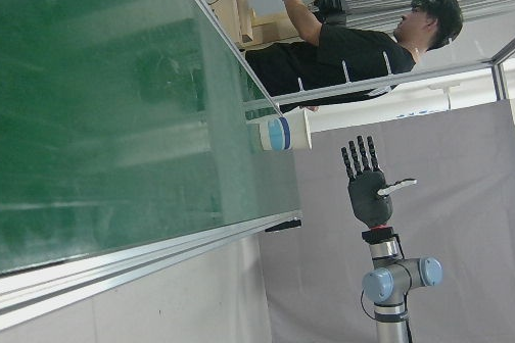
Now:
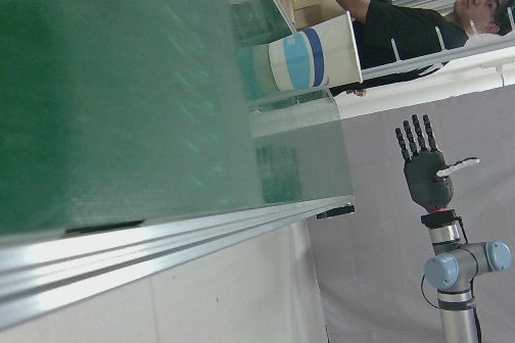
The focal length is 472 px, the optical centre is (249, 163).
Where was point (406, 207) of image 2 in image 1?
[351, 222]
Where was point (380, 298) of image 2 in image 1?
[324, 309]
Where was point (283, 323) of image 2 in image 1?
[227, 333]
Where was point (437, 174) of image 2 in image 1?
[378, 192]
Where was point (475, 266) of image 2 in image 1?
[409, 281]
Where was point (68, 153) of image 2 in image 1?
[2, 208]
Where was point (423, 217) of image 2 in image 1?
[364, 234]
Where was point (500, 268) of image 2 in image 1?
[431, 283]
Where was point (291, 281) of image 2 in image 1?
[238, 292]
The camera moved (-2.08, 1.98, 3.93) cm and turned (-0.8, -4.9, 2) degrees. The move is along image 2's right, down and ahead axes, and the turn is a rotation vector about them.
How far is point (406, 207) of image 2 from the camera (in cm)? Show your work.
In image 1: (351, 222)
Lens distortion: small
With the camera's turn undone = (351, 222) rotated by (0.8, 4.9, -2) degrees = (396, 212)
Disparity in x = 396 - 406 = -10 px
Pixels from centre = 396 - 249 = 147 px
Depth = (focal length * move right - pixels from centre * move ahead) / disparity = (472 * (-2.08) - 147 * 3.93) / (-10) = (-981.76 - 577.71) / (-10) = -1559.47 / (-10) = 155.9 cm
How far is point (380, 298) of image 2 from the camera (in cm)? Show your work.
In image 1: (324, 309)
Lens distortion: small
With the camera's turn undone = (324, 309) rotated by (0.8, 4.9, -2) degrees = (371, 301)
Disparity in x = 371 - 380 = -9 px, too small to triangulate
Depth by eye: about 159.7 cm
